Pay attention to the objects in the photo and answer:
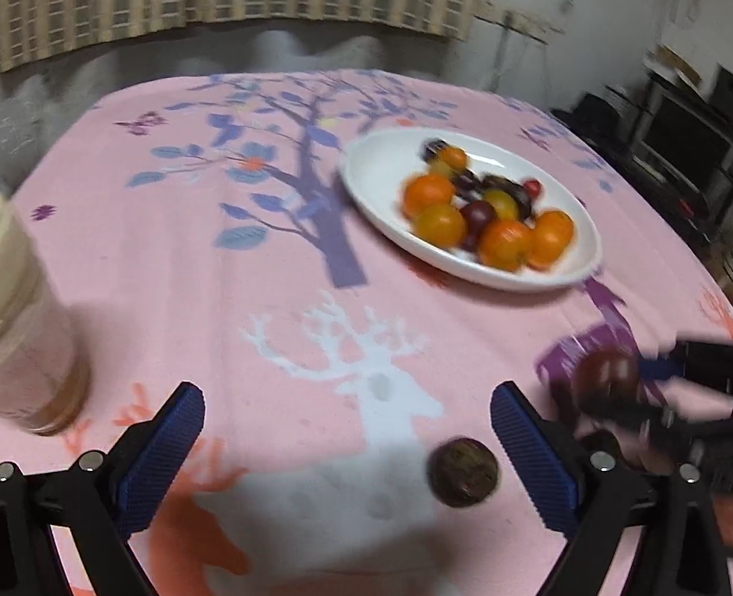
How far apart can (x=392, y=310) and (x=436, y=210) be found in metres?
0.078

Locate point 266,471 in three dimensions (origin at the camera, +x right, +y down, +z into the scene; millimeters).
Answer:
(-46, 83, 151)

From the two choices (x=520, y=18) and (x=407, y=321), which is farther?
(x=520, y=18)

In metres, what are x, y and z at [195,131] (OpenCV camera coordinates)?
(-0.198, -0.194, 0.351)

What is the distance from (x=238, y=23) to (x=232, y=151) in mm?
739

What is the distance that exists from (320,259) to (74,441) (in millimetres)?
201

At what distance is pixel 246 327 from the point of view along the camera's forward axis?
20.2 centimetres

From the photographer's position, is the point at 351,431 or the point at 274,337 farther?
the point at 274,337

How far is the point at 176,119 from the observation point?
365 mm

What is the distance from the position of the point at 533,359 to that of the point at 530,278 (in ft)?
0.179

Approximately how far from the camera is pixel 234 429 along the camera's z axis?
0.160 m

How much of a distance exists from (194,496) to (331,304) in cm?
14.0

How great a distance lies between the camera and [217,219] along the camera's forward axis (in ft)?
0.852

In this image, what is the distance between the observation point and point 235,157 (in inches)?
12.74

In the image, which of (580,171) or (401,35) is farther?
(401,35)

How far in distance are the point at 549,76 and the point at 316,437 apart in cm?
148.3

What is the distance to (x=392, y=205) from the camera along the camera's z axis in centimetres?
30.4

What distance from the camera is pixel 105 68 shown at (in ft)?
2.131

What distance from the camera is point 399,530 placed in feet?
0.468

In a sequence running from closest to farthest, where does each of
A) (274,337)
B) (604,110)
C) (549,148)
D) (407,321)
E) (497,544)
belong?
(497,544)
(274,337)
(407,321)
(549,148)
(604,110)

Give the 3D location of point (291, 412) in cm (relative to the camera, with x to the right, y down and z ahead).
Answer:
(-3.8, 5.9, 17.4)

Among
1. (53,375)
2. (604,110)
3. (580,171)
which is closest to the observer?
(53,375)

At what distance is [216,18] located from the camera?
583mm
